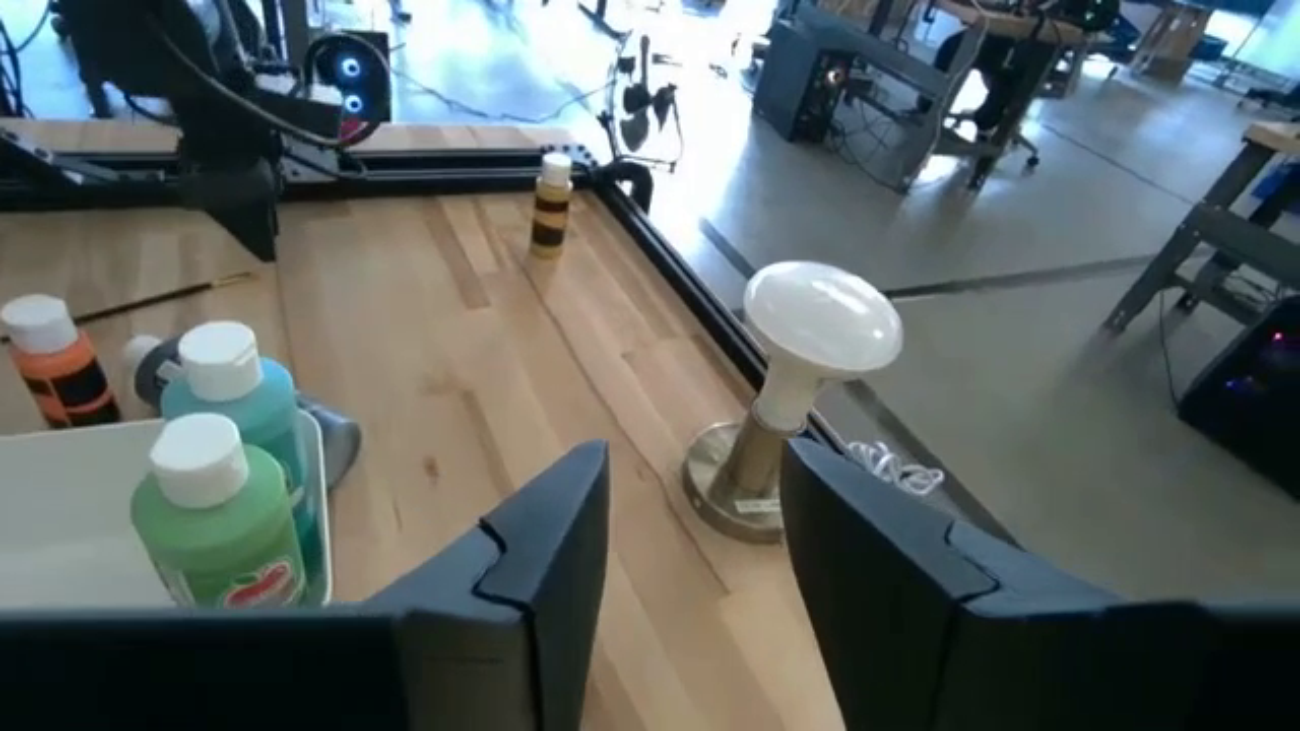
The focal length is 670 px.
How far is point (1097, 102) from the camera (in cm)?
496.0
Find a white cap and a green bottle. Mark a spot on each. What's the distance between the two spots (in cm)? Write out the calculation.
White cap: at (196, 455), depth ≈ 22.5 cm
Green bottle: at (210, 500), depth ≈ 23.2 cm
Difference across the image ≈ 1.7 cm
Depth difference = 23.2 - 22.5 = 0.7 cm
Distance = √(difference across the image² + depth difference²) = √(1.7² + 0.7²) = 1.8 cm
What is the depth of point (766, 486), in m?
0.458
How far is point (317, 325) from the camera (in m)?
0.526
